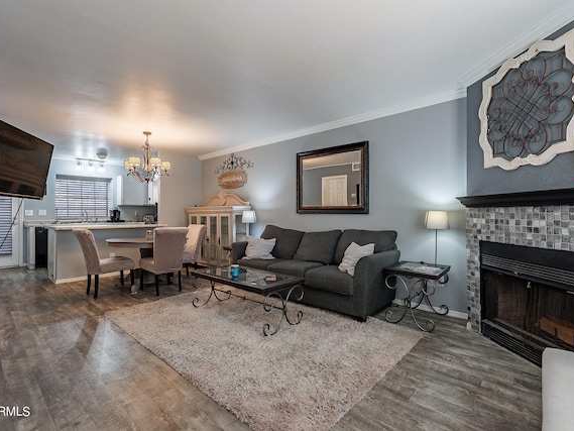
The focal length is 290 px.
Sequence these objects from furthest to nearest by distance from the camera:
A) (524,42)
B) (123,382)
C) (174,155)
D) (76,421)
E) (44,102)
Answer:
(174,155) → (44,102) → (524,42) → (123,382) → (76,421)

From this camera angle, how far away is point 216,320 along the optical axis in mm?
3131

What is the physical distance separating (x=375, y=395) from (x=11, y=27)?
3.52 m

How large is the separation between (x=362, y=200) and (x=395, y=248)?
30.8 inches

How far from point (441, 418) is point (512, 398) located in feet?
1.85

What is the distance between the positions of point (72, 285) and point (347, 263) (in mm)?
4361

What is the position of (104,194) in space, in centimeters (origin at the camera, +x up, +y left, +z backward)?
(54, 468, -739)

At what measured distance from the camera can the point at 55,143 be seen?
5.26 m

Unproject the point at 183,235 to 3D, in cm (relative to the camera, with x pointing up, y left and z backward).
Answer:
(-30, 152, -423)

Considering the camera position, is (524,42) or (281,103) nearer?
(524,42)

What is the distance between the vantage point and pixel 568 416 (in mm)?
1024

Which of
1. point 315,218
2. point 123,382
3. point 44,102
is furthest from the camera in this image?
point 315,218

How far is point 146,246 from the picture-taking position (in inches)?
169

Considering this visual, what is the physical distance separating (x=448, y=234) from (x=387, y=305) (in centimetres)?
110

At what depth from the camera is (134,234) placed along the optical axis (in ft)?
18.1

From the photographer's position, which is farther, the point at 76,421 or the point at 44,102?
the point at 44,102

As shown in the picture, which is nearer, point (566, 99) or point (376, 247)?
point (566, 99)

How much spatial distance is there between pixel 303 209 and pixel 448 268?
7.62 ft

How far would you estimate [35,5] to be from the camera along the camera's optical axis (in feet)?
5.94

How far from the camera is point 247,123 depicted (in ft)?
14.4

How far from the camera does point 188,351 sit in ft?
7.97

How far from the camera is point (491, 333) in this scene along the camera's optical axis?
2700mm

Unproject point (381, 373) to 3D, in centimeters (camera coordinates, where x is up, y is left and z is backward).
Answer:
(-114, -68, -212)
